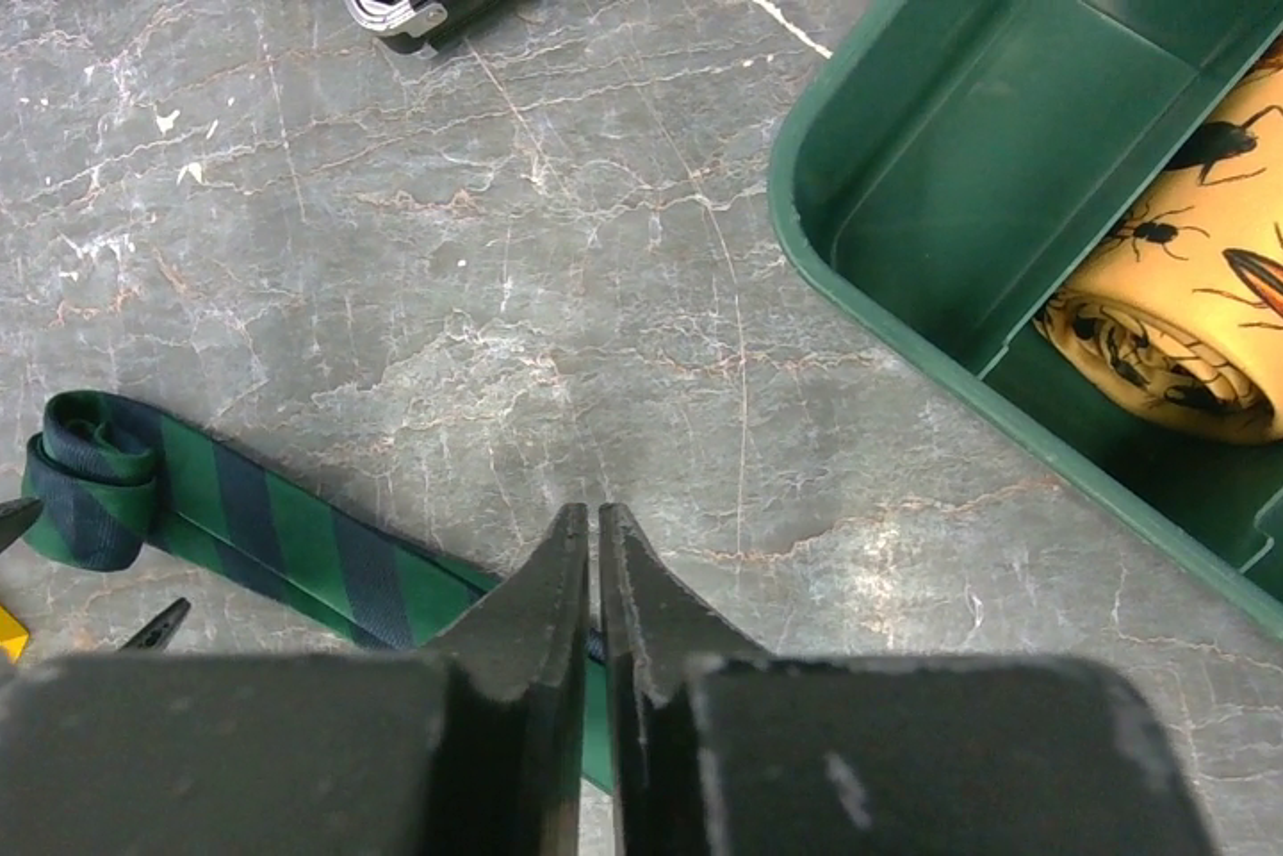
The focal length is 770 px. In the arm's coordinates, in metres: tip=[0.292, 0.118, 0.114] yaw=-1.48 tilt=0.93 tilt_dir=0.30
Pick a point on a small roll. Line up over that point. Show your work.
Small roll: at (1201, 316)
Spot straight below the gripper: (683, 487)
Offset right in the image ≈ 0.112 m
Offset up in the image ≈ 0.039 m
Image right, in the arm's axes = (cos(yaw), sin(yaw)) = (cos(-1.48), sin(-1.48)) = (0.091, -0.996)
Image up, in the arm's axes = (-sin(yaw), cos(yaw)) = (0.996, 0.091)
Move = offset right × image right + offset up × image up = 0.112 × (0.091, -0.996) + 0.039 × (0.996, 0.091) = (0.049, -0.108) m
New position = tip + move = (0.292, 0.118) + (0.049, -0.108) = (0.341, 0.010) m
Distance to move = √(0.049² + (-0.108)²) = 0.119 m
Already lined up (within 0.02 m)? 0.119 ≥ 0.02, so no
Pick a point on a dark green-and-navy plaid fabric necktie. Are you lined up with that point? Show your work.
Dark green-and-navy plaid fabric necktie: at (141, 482)
Spot straight below the gripper: (683, 487)
Offset right in the image ≈ -0.197 m
Offset up in the image ≈ 0.000 m
Image right, in the arm's axes = (cos(yaw), sin(yaw)) = (cos(-1.48), sin(-1.48)) = (0.091, -0.996)
Image up, in the arm's axes = (-sin(yaw), cos(yaw)) = (0.996, 0.091)
Move = offset right × image right + offset up × image up = -0.197 × (0.091, -0.996) + 0.000 × (0.996, 0.091) = (-0.018, 0.196) m
New position = tip + move = (0.292, 0.118) + (-0.018, 0.196) = (0.274, 0.314) m
Distance to move = √((-0.018)² + 0.196²) = 0.197 m
Lined up (within 0.02 m)? 0.197 ≥ 0.02, so no
